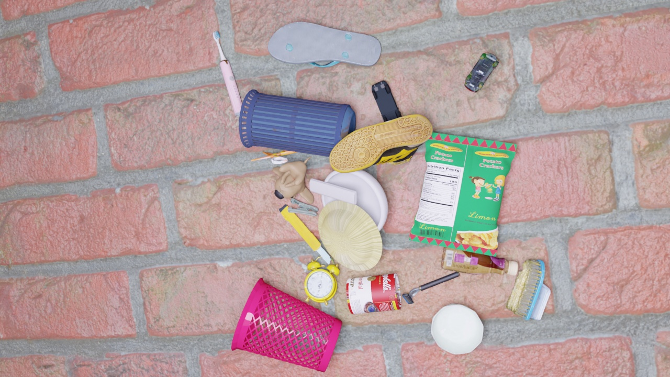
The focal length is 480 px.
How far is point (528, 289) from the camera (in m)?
1.055
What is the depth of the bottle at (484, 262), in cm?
110.0
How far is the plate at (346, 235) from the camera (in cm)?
113.5
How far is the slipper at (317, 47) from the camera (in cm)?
115.3
